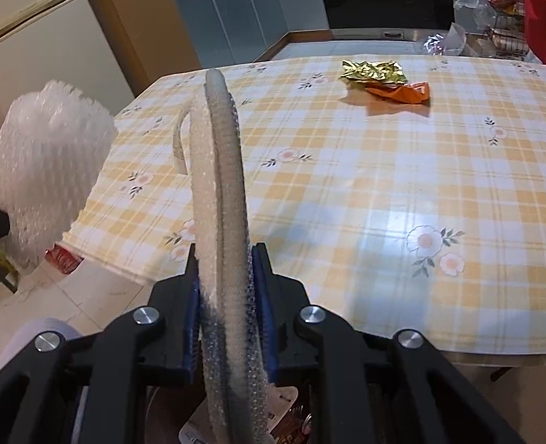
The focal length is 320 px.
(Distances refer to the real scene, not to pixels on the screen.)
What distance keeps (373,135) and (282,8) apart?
6.724 ft

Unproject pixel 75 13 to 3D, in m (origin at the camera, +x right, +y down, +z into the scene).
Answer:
(-0.667, -0.706, 0.777)

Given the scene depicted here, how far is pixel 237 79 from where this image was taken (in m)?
0.680

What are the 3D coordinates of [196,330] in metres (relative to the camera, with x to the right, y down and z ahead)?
(-0.020, 0.031, 0.085)

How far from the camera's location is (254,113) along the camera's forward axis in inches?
21.83

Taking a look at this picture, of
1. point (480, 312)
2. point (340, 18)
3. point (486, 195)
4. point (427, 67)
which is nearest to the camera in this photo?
point (480, 312)

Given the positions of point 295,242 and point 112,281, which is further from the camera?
point 112,281

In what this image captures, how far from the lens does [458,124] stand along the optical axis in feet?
1.315

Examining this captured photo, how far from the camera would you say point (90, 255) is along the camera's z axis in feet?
1.337

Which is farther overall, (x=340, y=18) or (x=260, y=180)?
(x=340, y=18)

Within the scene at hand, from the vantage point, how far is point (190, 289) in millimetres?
91

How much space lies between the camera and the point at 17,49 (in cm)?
65.7

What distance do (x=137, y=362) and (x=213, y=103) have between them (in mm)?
79

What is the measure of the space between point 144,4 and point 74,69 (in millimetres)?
388

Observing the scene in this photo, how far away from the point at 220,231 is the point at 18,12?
1124 millimetres

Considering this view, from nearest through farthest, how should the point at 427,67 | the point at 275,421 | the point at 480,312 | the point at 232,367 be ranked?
the point at 232,367, the point at 480,312, the point at 275,421, the point at 427,67

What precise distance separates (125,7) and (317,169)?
1038 millimetres

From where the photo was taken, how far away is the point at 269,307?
0.087 meters

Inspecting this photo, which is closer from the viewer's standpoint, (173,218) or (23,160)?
(23,160)

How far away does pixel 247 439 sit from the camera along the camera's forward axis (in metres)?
0.083

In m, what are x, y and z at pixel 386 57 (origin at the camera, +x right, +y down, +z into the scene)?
(0.255, -0.337, 0.592)

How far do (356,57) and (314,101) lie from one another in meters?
0.202

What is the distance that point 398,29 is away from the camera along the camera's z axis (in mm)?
1739
